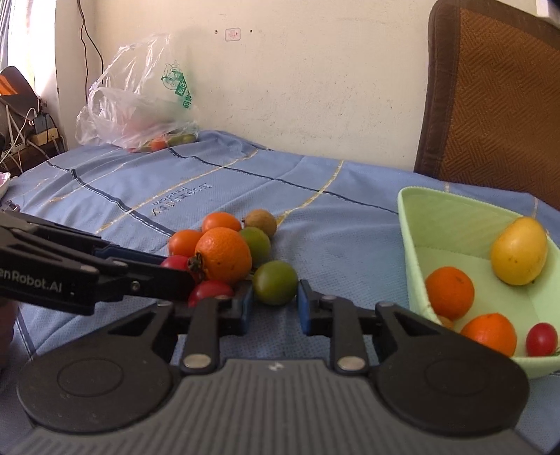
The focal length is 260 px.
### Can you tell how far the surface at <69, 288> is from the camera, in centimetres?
7.4

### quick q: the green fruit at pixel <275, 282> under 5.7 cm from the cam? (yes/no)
No.

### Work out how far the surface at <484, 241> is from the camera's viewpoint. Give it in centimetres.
18.8

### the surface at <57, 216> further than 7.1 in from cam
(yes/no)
Yes.

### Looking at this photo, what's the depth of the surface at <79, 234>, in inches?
5.5

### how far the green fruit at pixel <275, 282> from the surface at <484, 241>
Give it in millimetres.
205

